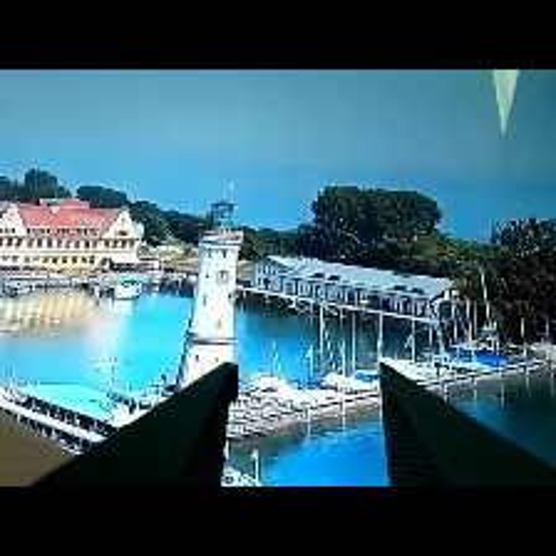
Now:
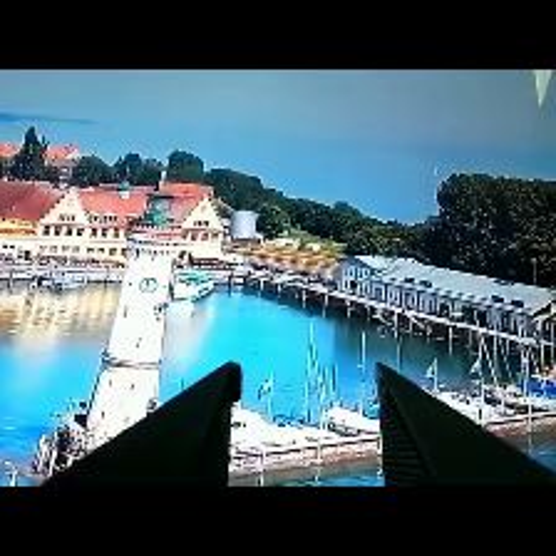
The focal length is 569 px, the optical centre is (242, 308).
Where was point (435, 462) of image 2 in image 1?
on the gripper
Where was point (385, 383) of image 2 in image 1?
on the gripper
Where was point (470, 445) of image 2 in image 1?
on the gripper
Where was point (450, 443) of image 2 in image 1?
on the gripper
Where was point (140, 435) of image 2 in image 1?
on the gripper
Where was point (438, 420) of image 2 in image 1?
on the gripper
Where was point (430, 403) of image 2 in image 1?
on the gripper
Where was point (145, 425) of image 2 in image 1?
on the gripper
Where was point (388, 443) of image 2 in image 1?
on the gripper
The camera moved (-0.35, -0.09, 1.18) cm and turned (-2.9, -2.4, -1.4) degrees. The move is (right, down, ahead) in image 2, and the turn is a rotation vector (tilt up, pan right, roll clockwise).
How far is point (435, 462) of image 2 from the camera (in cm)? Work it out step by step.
In image 1: it moves with the camera, so can't triangulate
Depth ~ 11.3 cm
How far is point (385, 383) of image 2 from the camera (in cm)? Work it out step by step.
In image 1: it moves with the camera, so can't triangulate
Depth ~ 14.8 cm
